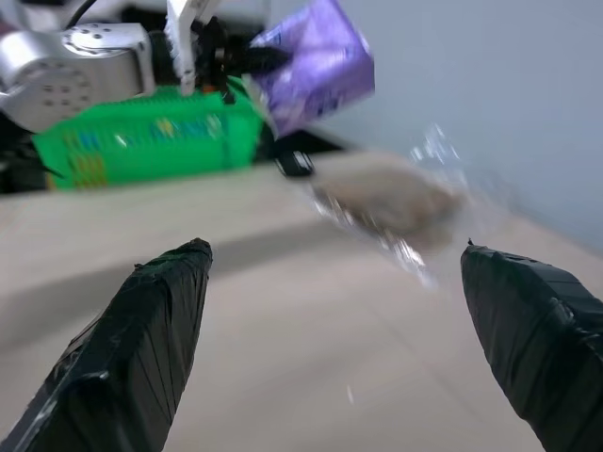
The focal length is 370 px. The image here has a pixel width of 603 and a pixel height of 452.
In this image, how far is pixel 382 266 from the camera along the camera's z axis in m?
0.464

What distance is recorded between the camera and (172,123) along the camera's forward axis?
60.3 cm

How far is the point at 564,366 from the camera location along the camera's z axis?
0.062 meters

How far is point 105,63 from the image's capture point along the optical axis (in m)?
0.291

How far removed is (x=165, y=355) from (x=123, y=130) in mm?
588

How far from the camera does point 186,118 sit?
1.989 feet

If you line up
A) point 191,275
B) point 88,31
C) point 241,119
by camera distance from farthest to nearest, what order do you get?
1. point 241,119
2. point 88,31
3. point 191,275

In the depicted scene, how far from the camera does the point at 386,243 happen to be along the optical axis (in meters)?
0.488

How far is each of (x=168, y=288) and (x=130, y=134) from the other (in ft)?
1.920

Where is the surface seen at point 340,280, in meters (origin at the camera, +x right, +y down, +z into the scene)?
(0.049, 0.062, 0.436)

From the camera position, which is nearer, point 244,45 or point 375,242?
point 244,45

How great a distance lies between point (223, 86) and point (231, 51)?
0.036 metres

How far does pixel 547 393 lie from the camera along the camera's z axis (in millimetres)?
66

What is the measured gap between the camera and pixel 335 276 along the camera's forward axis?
0.441 metres

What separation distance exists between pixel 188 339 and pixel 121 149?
1.927 ft

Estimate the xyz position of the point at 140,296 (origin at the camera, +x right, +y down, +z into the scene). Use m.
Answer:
(-0.028, 0.013, 0.067)

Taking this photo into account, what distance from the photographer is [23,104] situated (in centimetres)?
27.9

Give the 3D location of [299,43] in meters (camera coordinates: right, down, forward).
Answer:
(0.001, -0.181, 0.366)

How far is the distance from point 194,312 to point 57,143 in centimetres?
58.3

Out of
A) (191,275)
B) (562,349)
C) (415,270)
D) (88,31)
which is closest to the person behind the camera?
(562,349)

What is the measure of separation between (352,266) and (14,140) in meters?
0.358

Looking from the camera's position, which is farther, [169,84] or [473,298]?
[169,84]

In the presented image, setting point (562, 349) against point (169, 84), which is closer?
point (562, 349)
